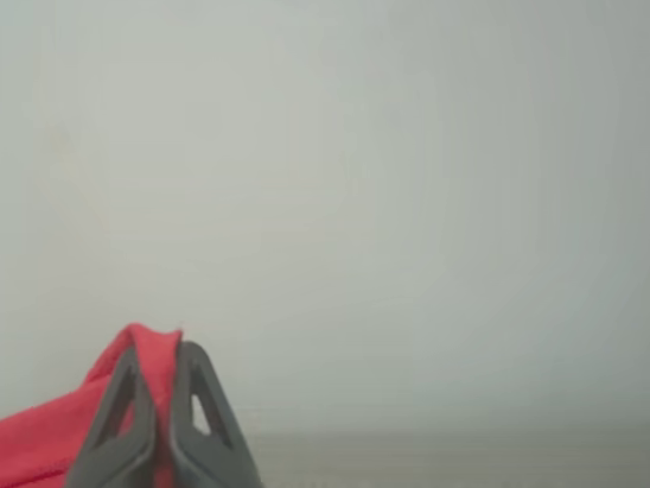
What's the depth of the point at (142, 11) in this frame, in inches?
17.3 inches, roughly.
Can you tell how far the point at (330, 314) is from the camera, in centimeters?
About 50.4 centimeters.
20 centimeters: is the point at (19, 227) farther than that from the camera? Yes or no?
Yes.
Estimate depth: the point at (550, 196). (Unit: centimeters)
Close to 48.7 centimeters.
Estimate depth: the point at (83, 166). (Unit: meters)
The depth is 0.465 meters.
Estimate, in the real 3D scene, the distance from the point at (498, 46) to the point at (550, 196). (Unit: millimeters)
My estimate is 114 millimeters.
